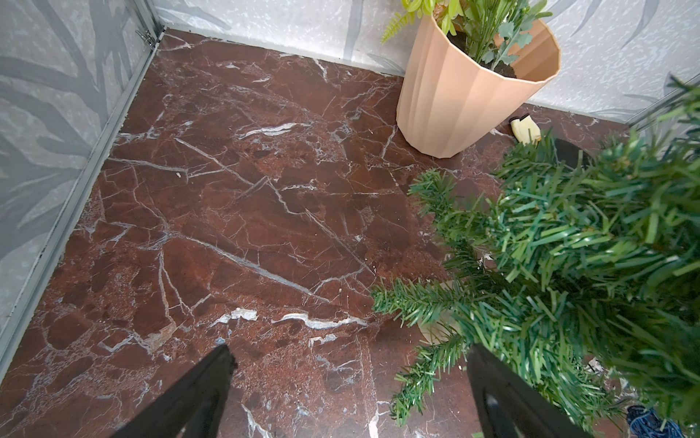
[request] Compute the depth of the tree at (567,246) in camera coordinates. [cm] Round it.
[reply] 13 cm
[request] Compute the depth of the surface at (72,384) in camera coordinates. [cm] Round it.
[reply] 26 cm
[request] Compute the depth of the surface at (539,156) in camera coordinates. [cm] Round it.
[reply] 17 cm
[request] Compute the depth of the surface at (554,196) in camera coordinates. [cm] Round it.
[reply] 14 cm
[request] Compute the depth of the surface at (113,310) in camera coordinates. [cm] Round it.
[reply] 29 cm
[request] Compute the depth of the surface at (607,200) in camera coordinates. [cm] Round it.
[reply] 12 cm
